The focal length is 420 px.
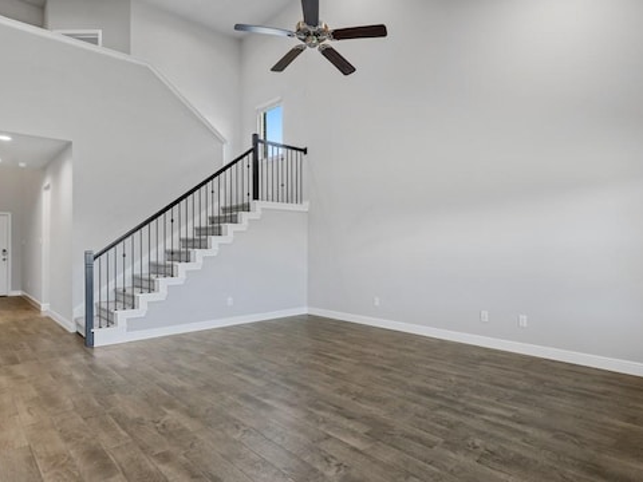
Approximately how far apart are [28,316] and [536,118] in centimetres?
823

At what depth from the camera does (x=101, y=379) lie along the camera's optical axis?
12.8 ft

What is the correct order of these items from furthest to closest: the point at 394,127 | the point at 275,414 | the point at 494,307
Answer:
the point at 394,127
the point at 494,307
the point at 275,414

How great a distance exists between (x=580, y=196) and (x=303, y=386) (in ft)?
10.9

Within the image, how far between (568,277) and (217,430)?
145 inches

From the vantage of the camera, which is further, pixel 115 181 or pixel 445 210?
pixel 115 181

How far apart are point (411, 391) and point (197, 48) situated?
8077 millimetres

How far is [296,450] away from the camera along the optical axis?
251cm

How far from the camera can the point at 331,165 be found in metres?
6.85

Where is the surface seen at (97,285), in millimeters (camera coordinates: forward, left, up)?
(6351, 3300, -662)

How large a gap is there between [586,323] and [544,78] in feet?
8.59

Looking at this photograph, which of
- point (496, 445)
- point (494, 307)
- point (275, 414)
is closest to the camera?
point (496, 445)

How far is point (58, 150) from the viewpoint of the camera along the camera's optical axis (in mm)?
6458

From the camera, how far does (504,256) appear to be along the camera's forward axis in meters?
4.75

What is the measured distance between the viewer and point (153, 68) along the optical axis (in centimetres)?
675

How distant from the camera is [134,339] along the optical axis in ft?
17.6

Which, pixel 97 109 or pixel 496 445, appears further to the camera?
pixel 97 109

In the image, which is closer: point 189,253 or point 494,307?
point 494,307

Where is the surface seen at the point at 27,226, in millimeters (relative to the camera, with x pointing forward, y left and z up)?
(9641, 6520, 314)

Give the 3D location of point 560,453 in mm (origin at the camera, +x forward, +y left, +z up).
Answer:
(2421, -1420, -1258)

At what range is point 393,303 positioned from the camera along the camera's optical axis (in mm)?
5951

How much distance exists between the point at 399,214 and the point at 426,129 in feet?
3.95

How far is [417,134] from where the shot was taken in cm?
561
